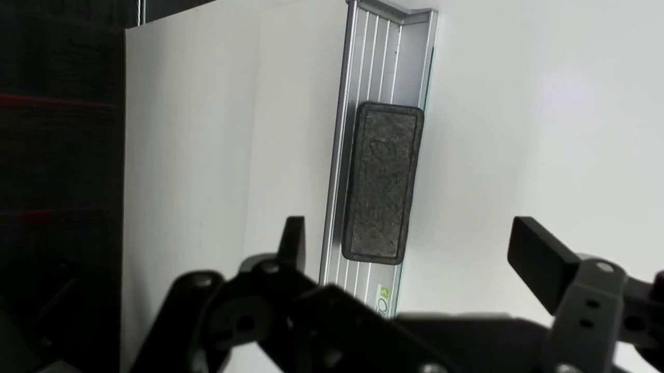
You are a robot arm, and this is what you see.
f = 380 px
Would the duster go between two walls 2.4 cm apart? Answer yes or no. no
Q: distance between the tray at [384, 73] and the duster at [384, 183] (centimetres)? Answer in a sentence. It comes to 10.0 cm.
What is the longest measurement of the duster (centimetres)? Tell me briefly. Best guess, 13.3 cm.
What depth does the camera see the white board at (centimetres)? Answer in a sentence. Its depth is about 31.4 cm.
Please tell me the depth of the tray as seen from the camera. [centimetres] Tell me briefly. Close to 33.5 cm.
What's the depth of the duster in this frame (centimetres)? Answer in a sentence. Its depth is about 31.5 cm.
